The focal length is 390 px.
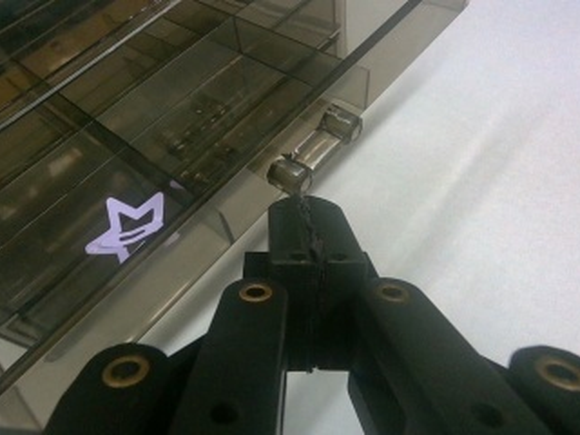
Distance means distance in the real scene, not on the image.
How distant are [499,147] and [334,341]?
0.18 m

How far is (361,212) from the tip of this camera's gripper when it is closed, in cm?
9.7

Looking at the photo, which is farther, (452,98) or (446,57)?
(446,57)

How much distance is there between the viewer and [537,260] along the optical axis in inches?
7.10

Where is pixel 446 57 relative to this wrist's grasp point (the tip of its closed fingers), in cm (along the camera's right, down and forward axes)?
(9.9, -11.1, 14.9)

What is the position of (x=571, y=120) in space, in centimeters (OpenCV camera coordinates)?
(15.2, -5.2, 22.1)

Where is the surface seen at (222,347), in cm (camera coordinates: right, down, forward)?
(-1.0, 2.0, 5.9)

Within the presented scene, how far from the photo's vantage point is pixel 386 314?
2.71 inches

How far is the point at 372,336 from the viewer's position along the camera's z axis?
6.9cm

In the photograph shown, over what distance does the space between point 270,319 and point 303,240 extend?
25mm

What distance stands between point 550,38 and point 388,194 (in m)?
0.16

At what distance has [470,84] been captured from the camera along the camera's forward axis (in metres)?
0.24

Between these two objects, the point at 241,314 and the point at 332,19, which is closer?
the point at 241,314

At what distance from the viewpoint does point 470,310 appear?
171 mm

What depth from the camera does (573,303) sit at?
6.64 inches

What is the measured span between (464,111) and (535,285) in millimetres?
108

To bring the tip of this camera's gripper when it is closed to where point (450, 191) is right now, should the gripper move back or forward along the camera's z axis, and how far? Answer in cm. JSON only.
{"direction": "forward", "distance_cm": 9.2}

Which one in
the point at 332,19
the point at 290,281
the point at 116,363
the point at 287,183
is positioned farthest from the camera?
the point at 332,19

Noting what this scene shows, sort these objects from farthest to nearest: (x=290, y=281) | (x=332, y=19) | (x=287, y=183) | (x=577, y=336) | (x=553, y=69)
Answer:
(x=553, y=69)
(x=332, y=19)
(x=577, y=336)
(x=287, y=183)
(x=290, y=281)

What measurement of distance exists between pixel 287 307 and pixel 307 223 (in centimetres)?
2.8

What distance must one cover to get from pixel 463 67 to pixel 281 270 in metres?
0.23

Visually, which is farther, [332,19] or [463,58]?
[463,58]

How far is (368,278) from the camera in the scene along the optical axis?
0.08 metres

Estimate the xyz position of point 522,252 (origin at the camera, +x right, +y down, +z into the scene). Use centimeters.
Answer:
(10.4, 1.6, 18.3)

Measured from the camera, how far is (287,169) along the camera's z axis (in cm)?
9.9

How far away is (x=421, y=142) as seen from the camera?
0.738 ft

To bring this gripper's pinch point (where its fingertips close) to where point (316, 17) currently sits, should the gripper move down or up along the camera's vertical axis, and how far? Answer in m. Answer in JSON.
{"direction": "up", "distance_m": 0.116}
